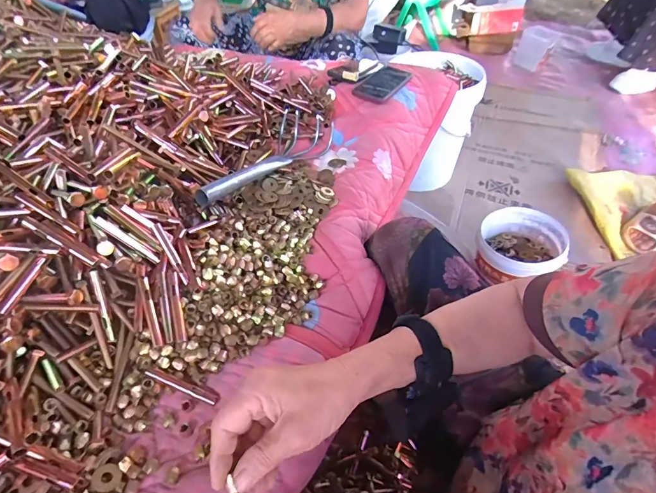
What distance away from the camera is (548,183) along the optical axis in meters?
1.36

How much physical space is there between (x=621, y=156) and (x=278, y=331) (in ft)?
5.56

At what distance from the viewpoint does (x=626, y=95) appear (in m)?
1.84

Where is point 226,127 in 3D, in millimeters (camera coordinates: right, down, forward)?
(-199, -233, 697)

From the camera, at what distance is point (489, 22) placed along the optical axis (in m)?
2.16

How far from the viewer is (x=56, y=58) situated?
1.970ft

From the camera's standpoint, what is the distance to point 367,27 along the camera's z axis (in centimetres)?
189.0

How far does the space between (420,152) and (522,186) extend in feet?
2.61

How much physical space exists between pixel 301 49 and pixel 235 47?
23.8 centimetres

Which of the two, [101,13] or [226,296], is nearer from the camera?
[226,296]

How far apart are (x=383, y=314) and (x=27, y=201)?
46.9 centimetres

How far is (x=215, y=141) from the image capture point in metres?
0.67

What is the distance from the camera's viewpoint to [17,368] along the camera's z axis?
1.235ft

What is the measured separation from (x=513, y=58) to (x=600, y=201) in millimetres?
1343

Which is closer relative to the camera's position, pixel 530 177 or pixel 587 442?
pixel 587 442

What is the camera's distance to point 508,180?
1.40 meters

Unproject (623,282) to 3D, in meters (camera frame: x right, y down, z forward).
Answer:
(0.214, 0.026, 0.261)

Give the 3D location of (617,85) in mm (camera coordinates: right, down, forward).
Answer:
(1473, -820, 1851)

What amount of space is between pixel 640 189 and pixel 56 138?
176.7 centimetres

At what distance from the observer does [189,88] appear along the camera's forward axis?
66.8 cm

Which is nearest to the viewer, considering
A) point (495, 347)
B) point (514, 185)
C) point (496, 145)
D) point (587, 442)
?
point (587, 442)

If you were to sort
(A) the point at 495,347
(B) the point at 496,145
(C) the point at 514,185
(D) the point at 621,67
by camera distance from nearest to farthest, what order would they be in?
(A) the point at 495,347
(C) the point at 514,185
(B) the point at 496,145
(D) the point at 621,67

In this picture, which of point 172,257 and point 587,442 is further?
point 172,257
